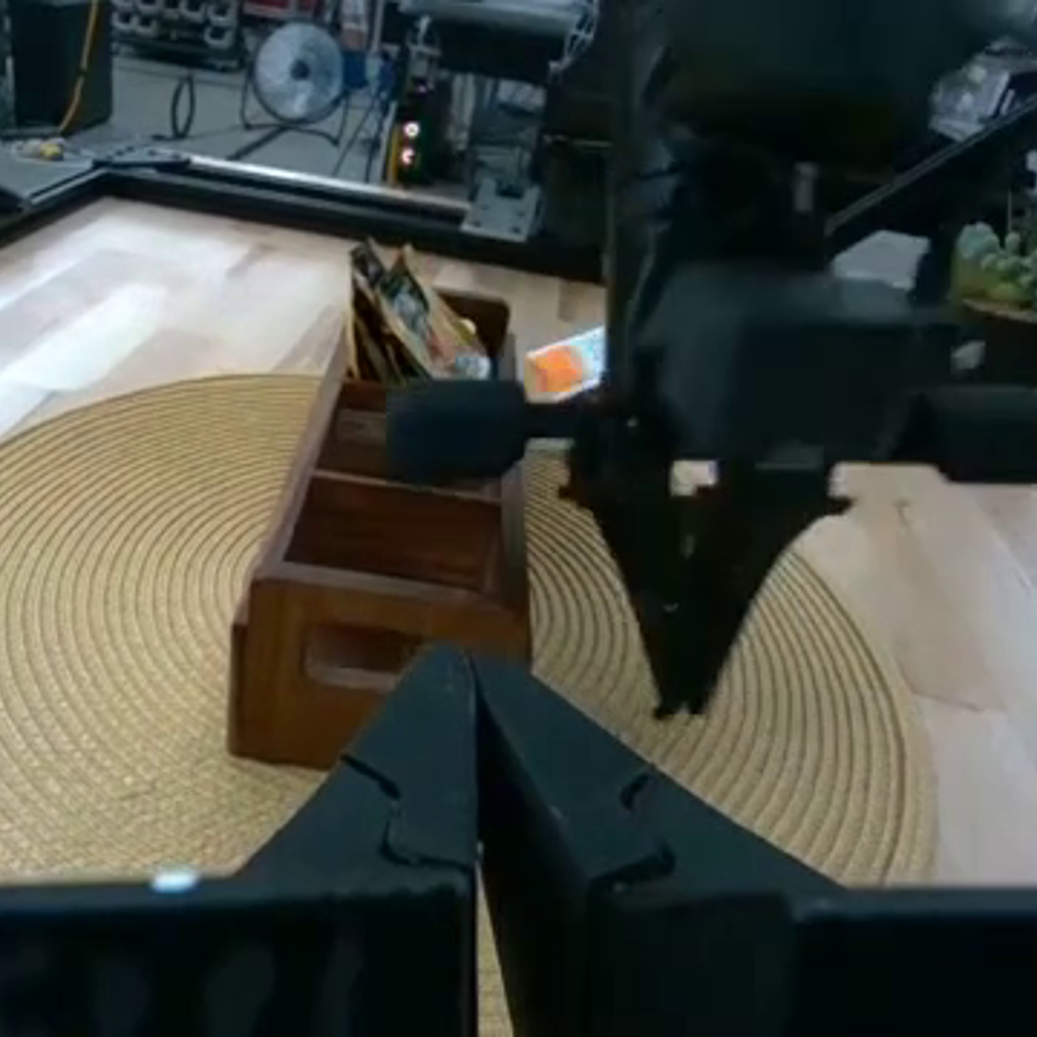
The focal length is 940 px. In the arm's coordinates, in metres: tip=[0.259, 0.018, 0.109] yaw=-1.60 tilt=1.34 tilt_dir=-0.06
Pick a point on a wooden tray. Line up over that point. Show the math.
Wooden tray: at (384, 548)
Where the gripper would land: below the image
Error right in the image ≈ -0.003 m
Error up in the image ≈ 0.161 m
Image right, in the arm's axes = (cos(yaw), sin(yaw)) = (cos(-1.60), sin(-1.60)) = (-0.029, -1.000)
Image up, in the arm's axes = (-sin(yaw), cos(yaw)) = (1.000, -0.029)
Move = error right * image right + error up * image up = -0.003 * (-0.029, -1.000) + 0.161 * (1.000, -0.029) = (0.161, -0.002) m
New position = tip + move = (0.259, 0.018) + (0.161, -0.002) = (0.420, 0.016) m
Length of the move = sqrt(0.161^2 + (-0.002)^2) = 0.161 m
Lined up already (within 0.02 m)? 0.161 >= 0.02, so no
